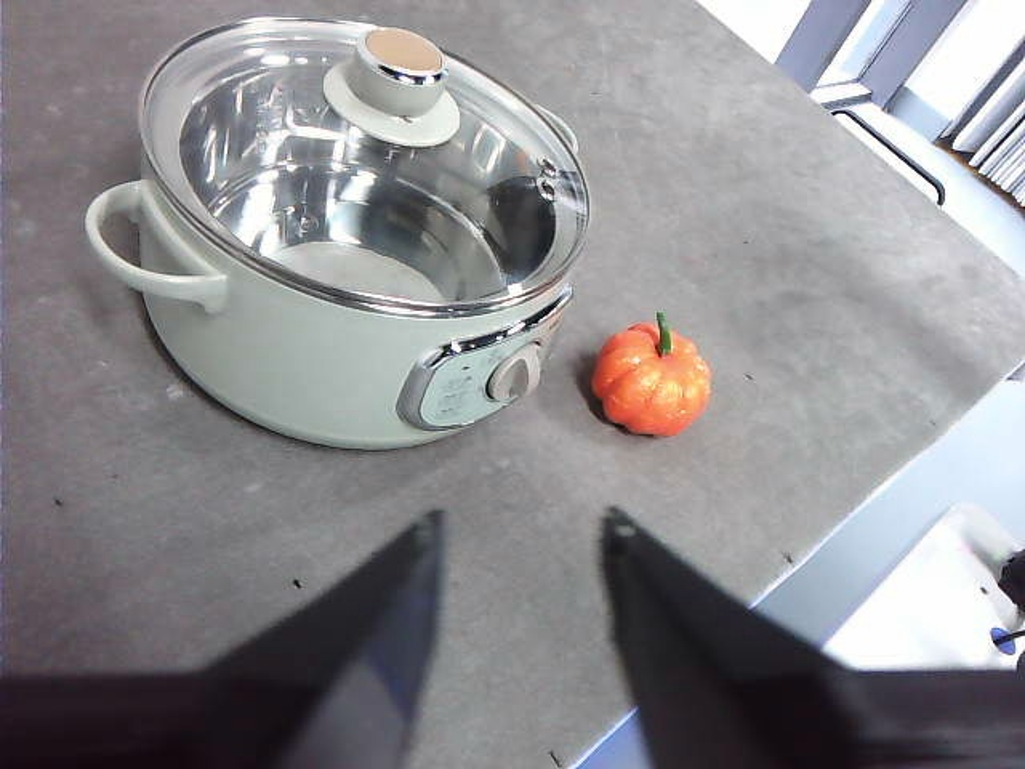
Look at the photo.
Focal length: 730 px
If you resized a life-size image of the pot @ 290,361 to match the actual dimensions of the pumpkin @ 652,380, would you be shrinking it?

yes

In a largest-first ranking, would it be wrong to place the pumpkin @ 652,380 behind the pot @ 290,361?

no

